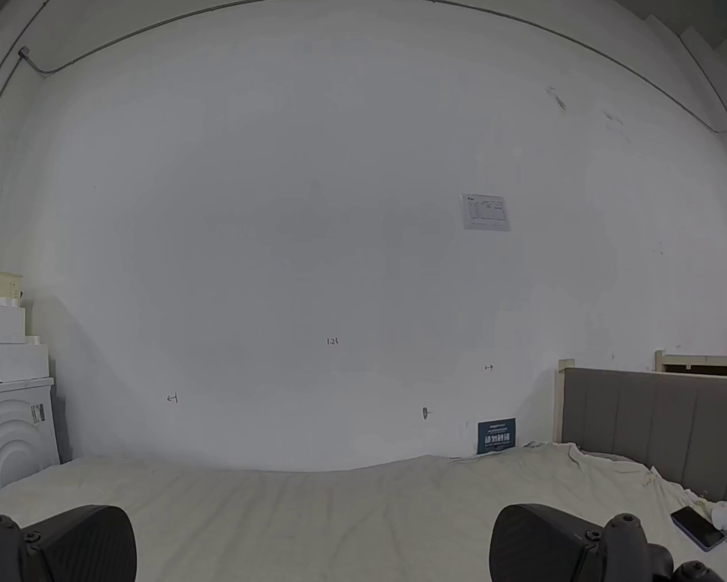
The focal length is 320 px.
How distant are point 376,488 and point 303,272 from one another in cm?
80.0

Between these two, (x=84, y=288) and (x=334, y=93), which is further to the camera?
(x=334, y=93)

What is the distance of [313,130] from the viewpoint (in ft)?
4.352

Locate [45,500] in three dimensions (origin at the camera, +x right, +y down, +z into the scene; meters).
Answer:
(-0.884, 0.553, 0.450)

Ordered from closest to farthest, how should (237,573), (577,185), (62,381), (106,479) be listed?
(237,573) → (106,479) → (62,381) → (577,185)

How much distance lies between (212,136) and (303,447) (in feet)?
4.588

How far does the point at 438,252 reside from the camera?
1278 millimetres

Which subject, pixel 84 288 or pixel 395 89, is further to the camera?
pixel 395 89

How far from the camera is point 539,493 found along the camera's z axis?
68.5 cm

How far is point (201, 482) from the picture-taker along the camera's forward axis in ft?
2.670

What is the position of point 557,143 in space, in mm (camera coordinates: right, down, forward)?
(1060, -826, 1476)

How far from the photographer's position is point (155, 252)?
1162 millimetres

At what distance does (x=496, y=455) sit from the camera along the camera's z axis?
105.6 centimetres

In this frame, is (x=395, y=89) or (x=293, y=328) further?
(x=395, y=89)

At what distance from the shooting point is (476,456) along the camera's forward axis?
108.4 centimetres

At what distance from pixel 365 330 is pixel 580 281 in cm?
105.7

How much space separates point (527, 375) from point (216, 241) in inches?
54.42

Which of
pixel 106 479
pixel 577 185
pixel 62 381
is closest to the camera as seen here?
pixel 106 479

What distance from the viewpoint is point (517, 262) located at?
131.2 cm

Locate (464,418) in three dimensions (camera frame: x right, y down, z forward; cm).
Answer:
(41.0, 47.9, 116.6)

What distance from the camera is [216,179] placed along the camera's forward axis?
1242mm

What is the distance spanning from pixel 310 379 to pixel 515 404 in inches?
33.30

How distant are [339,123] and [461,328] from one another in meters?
1.008
